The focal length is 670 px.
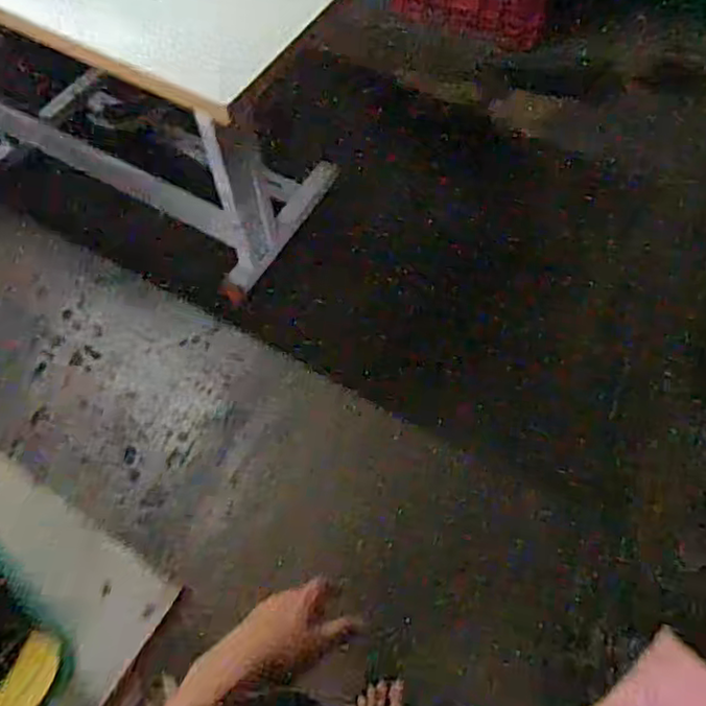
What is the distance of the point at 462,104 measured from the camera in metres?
1.347

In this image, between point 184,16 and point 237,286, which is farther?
point 237,286

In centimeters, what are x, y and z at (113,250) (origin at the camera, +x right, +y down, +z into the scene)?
(-52.2, -23.7, 150.0)

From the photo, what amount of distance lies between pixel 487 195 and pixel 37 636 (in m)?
1.116

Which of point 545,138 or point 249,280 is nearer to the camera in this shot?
point 545,138

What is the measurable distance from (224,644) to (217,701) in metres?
0.036

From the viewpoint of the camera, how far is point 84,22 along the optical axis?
4.060 feet

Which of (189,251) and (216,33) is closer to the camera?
(216,33)

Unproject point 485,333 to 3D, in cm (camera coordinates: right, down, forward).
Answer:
(25.8, -4.5, 129.4)

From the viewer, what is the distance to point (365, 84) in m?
1.368

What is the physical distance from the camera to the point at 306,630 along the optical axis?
0.571m

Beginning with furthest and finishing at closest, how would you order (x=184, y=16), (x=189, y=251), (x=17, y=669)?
1. (x=189, y=251)
2. (x=184, y=16)
3. (x=17, y=669)

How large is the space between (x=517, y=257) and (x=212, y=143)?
2.156 ft

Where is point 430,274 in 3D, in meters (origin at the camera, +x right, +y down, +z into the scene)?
(0.162, -0.168, 1.356)

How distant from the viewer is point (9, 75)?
149.2cm

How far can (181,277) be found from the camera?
1530 mm

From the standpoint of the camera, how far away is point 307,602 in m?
0.583

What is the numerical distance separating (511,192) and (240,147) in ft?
1.911

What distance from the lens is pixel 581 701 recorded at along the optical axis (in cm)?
78.0

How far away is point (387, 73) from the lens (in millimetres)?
1317

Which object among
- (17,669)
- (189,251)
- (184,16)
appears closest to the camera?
(17,669)

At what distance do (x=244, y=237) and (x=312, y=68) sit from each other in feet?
1.312

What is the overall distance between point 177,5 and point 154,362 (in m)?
0.772
